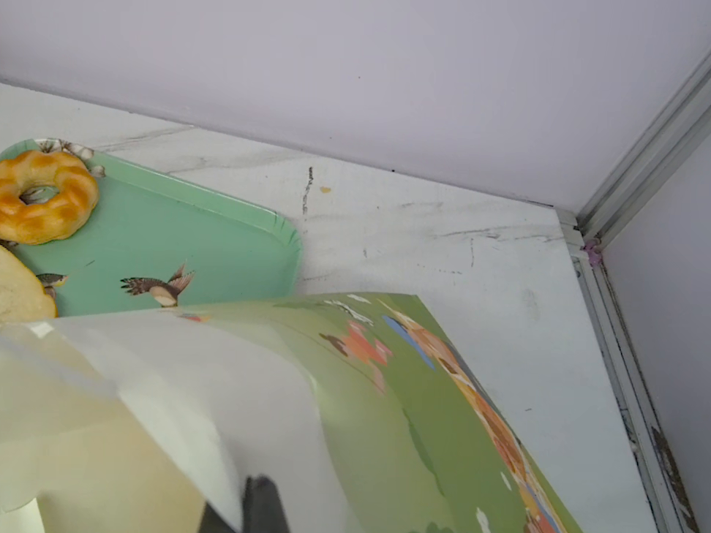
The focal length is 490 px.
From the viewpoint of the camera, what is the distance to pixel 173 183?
0.452 m

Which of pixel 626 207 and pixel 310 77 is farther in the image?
pixel 626 207

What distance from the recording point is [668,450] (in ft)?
1.688

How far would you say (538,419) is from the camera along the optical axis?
1.455 ft

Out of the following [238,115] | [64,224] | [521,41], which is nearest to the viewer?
[64,224]

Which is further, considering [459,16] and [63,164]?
[459,16]

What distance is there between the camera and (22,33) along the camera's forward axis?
473 mm

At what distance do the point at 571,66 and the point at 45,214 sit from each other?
505 mm

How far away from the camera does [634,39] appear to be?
50.4 cm

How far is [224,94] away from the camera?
53.1 cm

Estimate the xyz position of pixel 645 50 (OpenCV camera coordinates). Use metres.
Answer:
(0.255, -0.188, 0.513)

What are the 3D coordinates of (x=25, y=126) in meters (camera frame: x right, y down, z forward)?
(-0.355, -0.141, 0.458)

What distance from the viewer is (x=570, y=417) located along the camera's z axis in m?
0.453

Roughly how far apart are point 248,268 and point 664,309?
15.72 inches

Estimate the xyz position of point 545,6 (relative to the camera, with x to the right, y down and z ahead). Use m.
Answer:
(0.164, -0.221, 0.480)

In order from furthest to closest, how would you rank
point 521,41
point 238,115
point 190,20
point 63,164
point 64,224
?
1. point 238,115
2. point 521,41
3. point 190,20
4. point 63,164
5. point 64,224

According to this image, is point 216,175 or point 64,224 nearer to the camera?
point 64,224

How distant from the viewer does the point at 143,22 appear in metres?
0.470

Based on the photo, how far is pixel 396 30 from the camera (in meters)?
0.488

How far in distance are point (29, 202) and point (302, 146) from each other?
1.013 ft

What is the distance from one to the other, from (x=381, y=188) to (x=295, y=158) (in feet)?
0.325

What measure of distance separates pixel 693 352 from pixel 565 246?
13.2cm

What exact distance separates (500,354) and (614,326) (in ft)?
0.562
